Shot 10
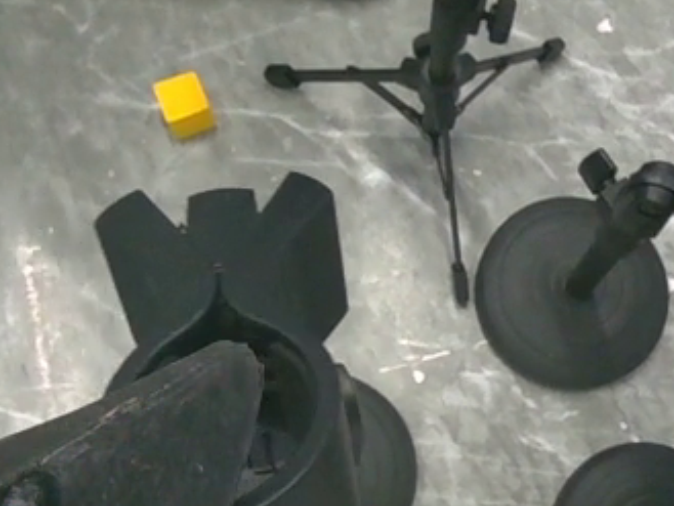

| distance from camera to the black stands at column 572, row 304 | 49.5 cm. |
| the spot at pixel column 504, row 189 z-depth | 53.5 cm. |
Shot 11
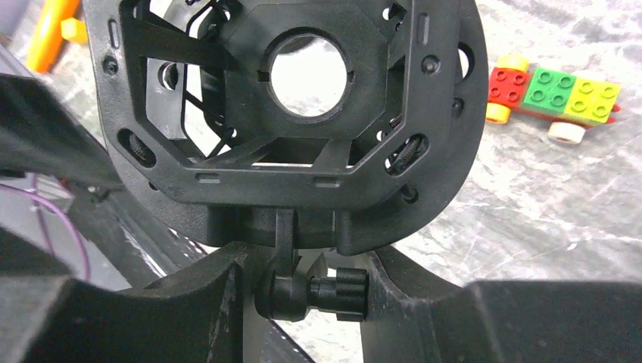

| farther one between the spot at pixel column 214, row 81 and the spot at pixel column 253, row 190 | The spot at pixel column 214, row 81. |
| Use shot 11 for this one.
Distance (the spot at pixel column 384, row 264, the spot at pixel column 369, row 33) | 7.9 cm. |
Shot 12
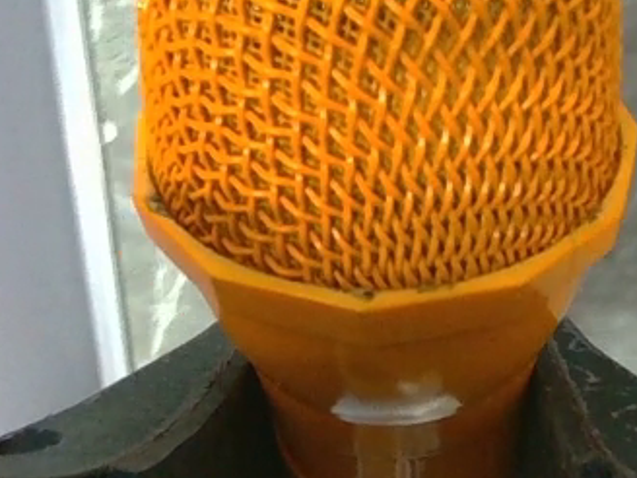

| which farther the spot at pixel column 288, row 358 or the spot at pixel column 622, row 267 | The spot at pixel column 622, row 267. |
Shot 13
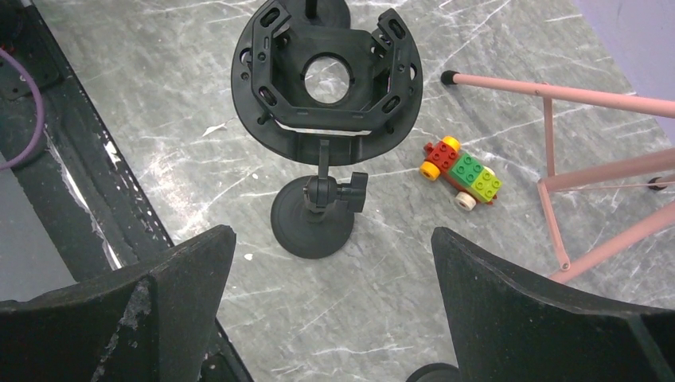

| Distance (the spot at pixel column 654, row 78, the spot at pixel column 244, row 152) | 61.1 cm. |
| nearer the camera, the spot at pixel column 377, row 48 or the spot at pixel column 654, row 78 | The spot at pixel column 377, row 48. |
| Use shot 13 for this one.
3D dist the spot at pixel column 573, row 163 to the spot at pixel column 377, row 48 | 44.0 cm. |
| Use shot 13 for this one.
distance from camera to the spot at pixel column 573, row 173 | 41.0 cm. |
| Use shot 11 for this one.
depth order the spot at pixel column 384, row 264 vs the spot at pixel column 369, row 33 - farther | The spot at pixel column 369, row 33. |
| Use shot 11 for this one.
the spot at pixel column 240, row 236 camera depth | 10.9 cm. |
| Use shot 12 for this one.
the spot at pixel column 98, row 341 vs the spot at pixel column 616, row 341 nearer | The spot at pixel column 616, row 341. |
